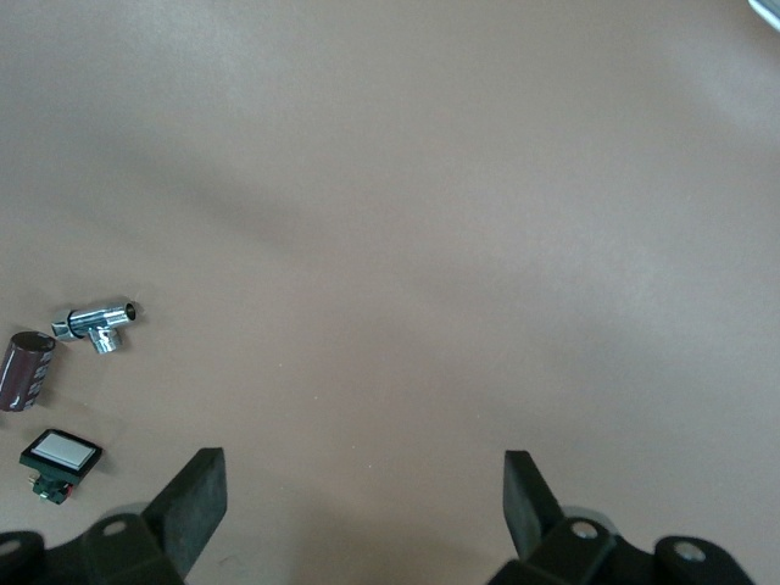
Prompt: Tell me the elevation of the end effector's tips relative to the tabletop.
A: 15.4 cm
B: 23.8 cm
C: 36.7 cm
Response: B

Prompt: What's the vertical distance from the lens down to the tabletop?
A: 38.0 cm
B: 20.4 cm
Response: A

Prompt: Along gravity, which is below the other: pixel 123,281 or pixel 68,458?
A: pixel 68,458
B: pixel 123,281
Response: B

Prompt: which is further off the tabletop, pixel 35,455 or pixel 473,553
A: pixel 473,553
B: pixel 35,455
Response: B

